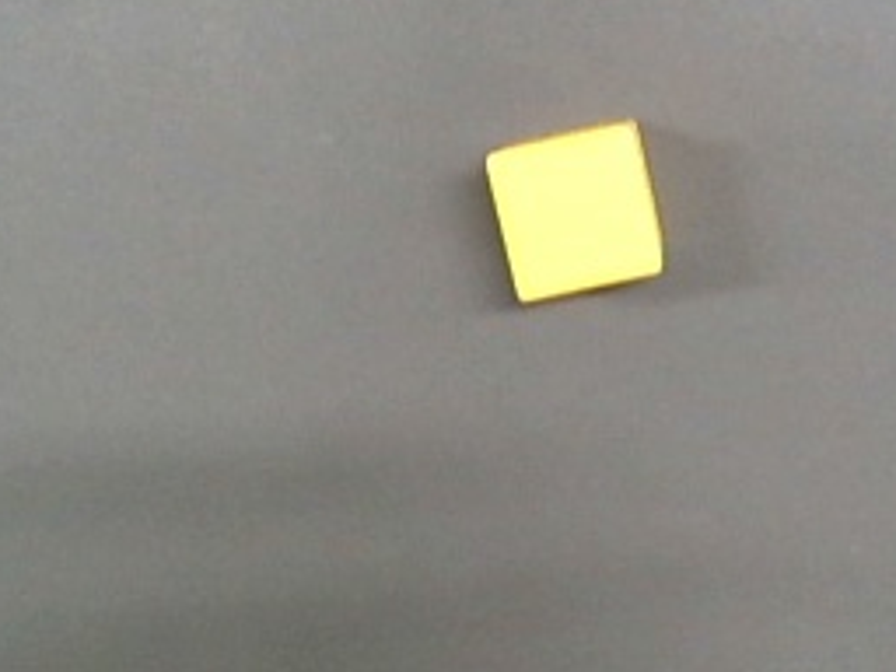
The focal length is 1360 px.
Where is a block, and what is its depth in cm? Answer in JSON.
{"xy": [579, 218], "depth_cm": 44.7}
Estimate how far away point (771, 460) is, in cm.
51.3
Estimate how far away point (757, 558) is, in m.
0.521
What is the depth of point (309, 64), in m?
0.492
